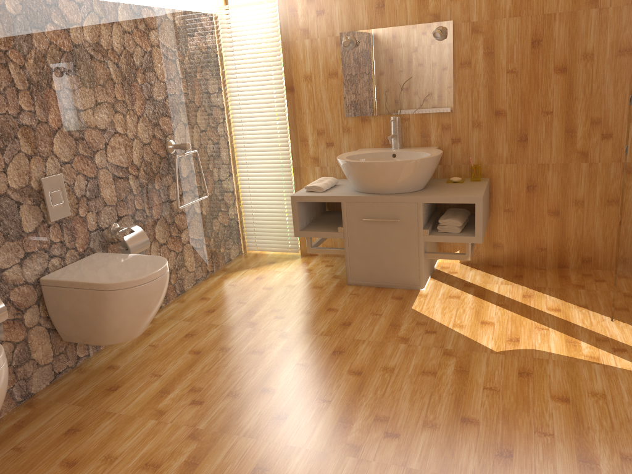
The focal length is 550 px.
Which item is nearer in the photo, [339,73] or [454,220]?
[454,220]

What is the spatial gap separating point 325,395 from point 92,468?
910 mm

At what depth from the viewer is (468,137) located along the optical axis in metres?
3.37

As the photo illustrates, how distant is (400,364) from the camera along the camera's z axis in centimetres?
246

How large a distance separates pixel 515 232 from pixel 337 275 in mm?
1159

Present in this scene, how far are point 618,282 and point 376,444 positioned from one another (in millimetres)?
1464

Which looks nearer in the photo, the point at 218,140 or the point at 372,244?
the point at 372,244

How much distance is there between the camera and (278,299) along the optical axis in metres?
3.28

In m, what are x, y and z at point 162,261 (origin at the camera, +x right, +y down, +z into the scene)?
(-0.71, 0.11, 2.51)

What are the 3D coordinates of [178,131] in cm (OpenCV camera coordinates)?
(-84, -65, 334)

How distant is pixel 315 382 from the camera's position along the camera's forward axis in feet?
7.80

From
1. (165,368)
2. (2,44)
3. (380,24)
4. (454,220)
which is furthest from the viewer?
(380,24)

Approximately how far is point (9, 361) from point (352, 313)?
5.42ft

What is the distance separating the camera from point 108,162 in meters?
2.80

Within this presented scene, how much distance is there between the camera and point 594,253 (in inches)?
130

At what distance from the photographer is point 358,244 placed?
3301mm

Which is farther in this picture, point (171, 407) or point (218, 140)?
point (218, 140)

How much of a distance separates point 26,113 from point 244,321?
147 centimetres

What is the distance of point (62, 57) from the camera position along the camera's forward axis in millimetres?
2503

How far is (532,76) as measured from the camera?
3.14 meters

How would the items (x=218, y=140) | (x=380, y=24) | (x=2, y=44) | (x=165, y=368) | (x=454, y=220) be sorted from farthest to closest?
(x=218, y=140) > (x=380, y=24) > (x=454, y=220) > (x=165, y=368) > (x=2, y=44)

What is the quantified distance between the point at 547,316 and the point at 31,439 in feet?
7.93

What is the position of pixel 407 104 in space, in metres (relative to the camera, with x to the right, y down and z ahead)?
(0.58, -0.83, 3.43)
